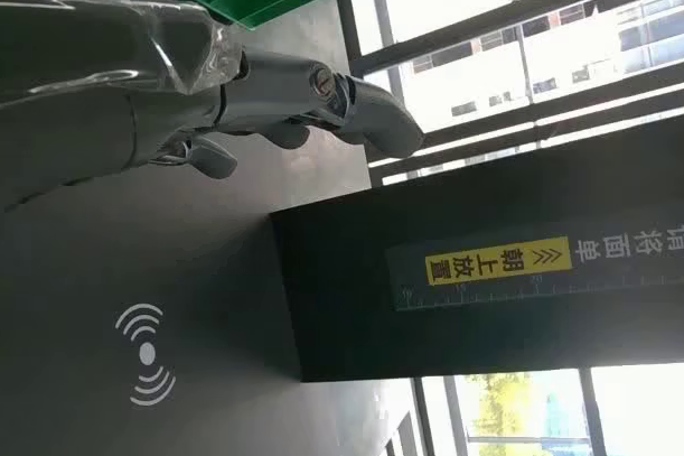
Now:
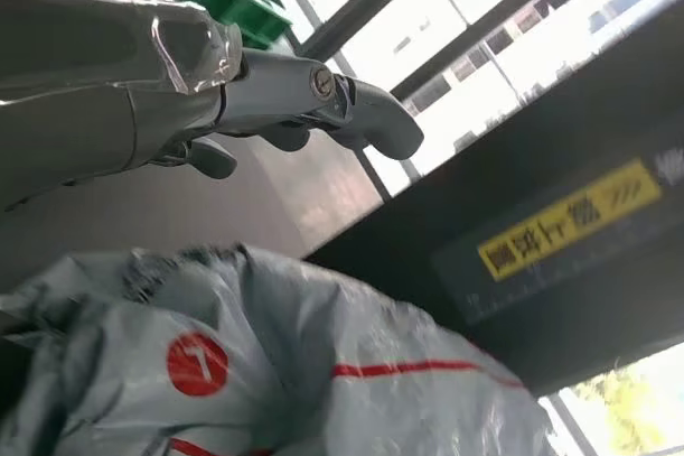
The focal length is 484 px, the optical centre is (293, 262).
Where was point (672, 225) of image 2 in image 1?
[568, 293]
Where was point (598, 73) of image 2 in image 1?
[569, 157]
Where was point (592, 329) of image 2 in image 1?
[483, 347]
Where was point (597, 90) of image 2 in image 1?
[562, 170]
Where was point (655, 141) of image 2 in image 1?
[586, 227]
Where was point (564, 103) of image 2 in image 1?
[535, 170]
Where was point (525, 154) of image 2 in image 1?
[490, 197]
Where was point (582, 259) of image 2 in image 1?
[498, 294]
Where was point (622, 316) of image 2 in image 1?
[507, 345]
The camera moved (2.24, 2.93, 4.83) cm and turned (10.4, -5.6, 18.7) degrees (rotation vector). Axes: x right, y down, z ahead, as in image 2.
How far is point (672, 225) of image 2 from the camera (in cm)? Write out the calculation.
Same point in image 1: (568, 293)
Lens distortion: small
With the camera's turn undone = (568, 293) rotated by (-10.4, 5.6, -18.7) degrees = (647, 280)
Shift in y = 280 - 225 = 55 px
Pixels from centre = 280 - 262 = 18 px
Depth = (focal length · move down - pixels from centre · move ahead) / shift = (484 · 2.93 - 18 · 4.83) / 55 = (1418.12 - 86.94) / 55 = 1331.18 / 55 = 24.2 cm
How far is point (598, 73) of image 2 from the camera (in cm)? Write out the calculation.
Same point in image 1: (569, 157)
Lens distortion: small
With the camera's turn undone = (569, 157) rotated by (-10.4, 5.6, -18.7) degrees = (586, 150)
Shift in y = 150 - 73 = 77 px
Pixels from centre = 150 - 262 = -112 px
Depth = (focal length · move down - pixels from centre · move ahead) / shift = (484 · 2.93 - (-112) · 4.83) / 77 = (1418.12 - (-540.96)) / 77 = 1959.08 / 77 = 25.4 cm
